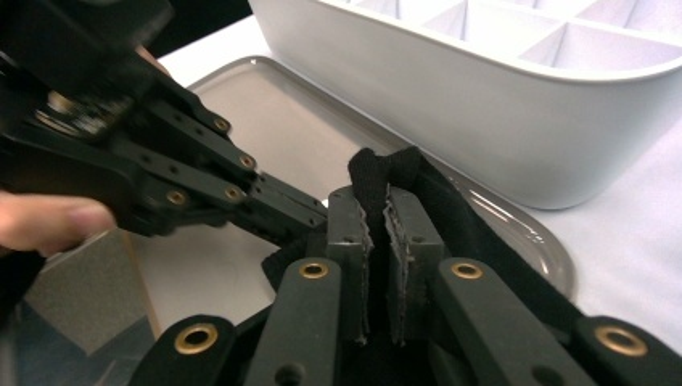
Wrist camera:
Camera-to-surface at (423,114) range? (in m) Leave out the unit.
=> 0.184
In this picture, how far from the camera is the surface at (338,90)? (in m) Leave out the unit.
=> 0.250
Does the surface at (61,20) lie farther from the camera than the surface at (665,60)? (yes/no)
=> no
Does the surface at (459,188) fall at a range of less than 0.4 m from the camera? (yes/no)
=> yes
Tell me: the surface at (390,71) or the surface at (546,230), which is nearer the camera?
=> surface at (546,230)
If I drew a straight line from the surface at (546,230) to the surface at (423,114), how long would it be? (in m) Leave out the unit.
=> 0.081
